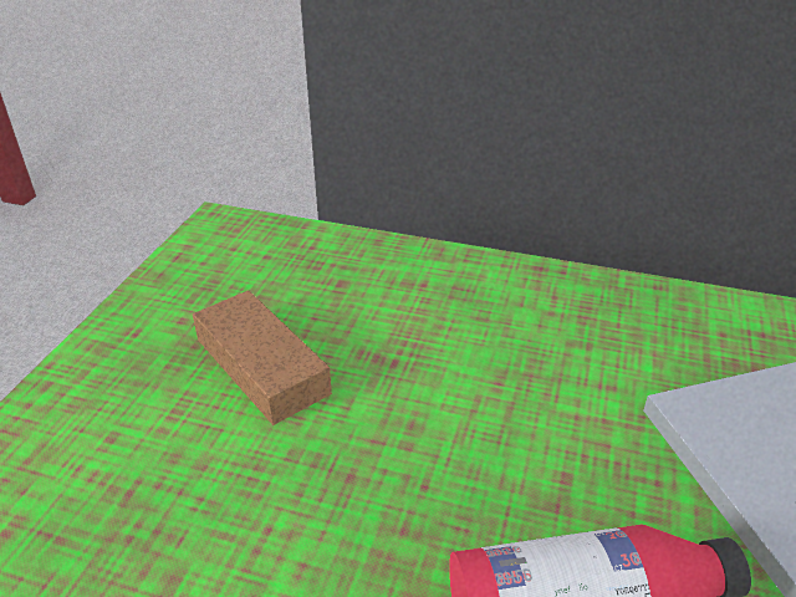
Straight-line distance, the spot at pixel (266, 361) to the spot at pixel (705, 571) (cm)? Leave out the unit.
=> 30
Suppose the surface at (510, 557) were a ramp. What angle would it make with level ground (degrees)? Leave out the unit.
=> 18
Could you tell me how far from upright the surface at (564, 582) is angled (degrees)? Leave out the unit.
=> 71
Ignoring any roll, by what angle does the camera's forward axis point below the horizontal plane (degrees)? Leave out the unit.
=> 38
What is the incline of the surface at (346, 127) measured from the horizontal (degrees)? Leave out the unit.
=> 90
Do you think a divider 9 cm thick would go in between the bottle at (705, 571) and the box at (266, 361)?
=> yes
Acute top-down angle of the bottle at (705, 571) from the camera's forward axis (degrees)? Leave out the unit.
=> 81
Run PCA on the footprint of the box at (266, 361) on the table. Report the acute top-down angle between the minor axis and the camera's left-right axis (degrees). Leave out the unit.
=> 38
